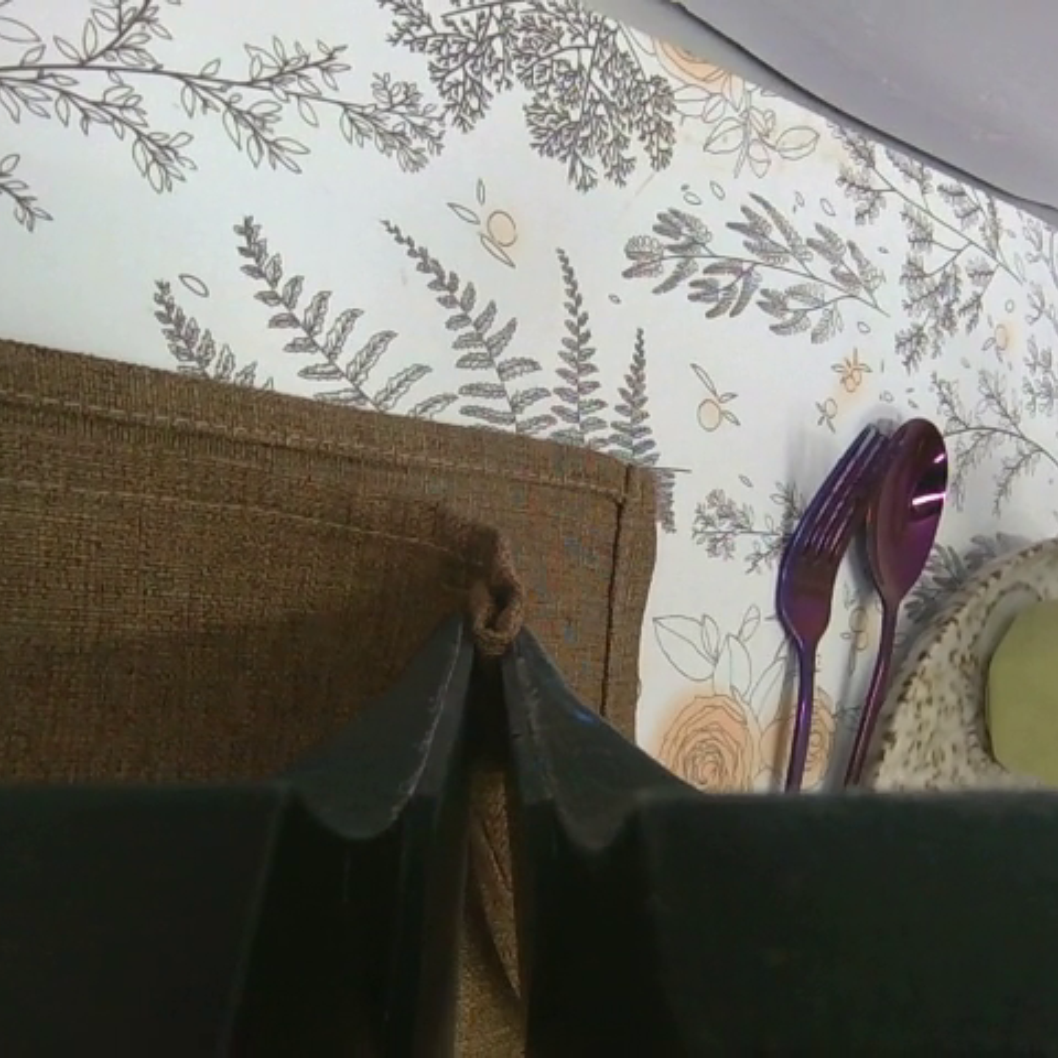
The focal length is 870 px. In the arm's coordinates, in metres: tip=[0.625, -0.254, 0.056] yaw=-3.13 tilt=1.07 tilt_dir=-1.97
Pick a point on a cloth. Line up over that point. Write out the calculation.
Cloth: pixel (497, 591)
Where the gripper would land: (486, 641)
Error right in the image ≈ 0.012 m
Error up in the image ≈ 0.009 m
Image right, in the arm's axes = (cos(yaw), sin(yaw)) = (cos(-3.13), sin(-3.13)) = (-1.000, -0.012)
Image up, in the arm's axes = (-sin(yaw), cos(yaw)) = (0.012, -1.000)
Move = error right × image right + error up × image up = 0.012 × (-1.000, -0.012) + 0.009 × (0.012, -1.000) = (-0.012, -0.009) m
Goal = tip + move = (0.625, -0.254) + (-0.012, -0.009) = (0.613, -0.263) m
Length of the move = √((-0.012)² + (-0.009)²) = 0.015 m
Lined up before the move (within 0.02 m)? 0.015 < 0.02, so yes
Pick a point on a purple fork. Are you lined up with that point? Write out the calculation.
Purple fork: pixel (821, 574)
Where the gripper would land: (486, 641)
Error right in the image ≈ 0.130 m
Error up in the image ≈ 0.013 m
Image right, in the arm's axes = (cos(yaw), sin(yaw)) = (cos(-3.13), sin(-3.13)) = (-1.000, -0.012)
Image up, in the arm's axes = (-sin(yaw), cos(yaw)) = (0.012, -1.000)
Move = error right × image right + error up × image up = 0.130 × (-1.000, -0.012) + 0.013 × (0.012, -1.000) = (-0.130, -0.015) m
Goal = tip + move = (0.625, -0.254) + (-0.130, -0.015) = (0.495, -0.269) m
Length of the move = √((-0.130)² + (-0.015)²) = 0.131 m
Lined up (within 0.02 m)? 0.131 ≥ 0.02, so no
